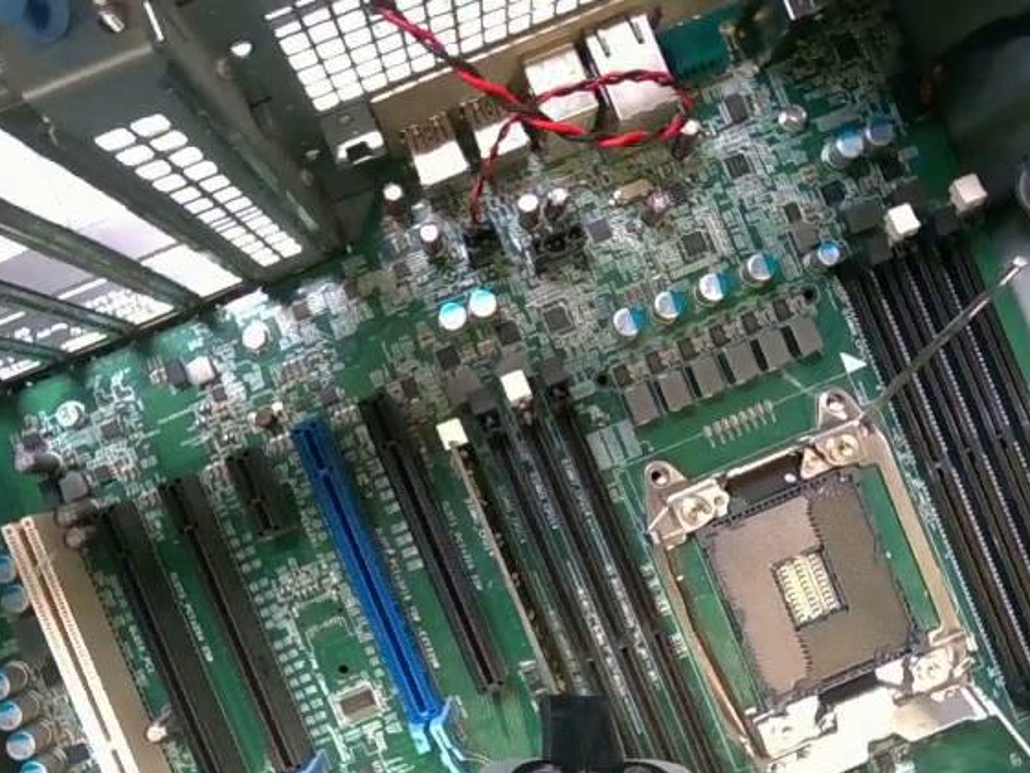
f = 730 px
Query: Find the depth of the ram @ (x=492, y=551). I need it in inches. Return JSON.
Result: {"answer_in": 8.3}
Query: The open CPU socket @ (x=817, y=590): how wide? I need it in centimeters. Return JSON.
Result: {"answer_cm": 7.8}
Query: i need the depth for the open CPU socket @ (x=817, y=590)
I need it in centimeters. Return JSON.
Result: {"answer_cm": 21.3}
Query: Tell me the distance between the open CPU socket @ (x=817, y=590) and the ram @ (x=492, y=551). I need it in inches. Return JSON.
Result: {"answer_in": 3.8}
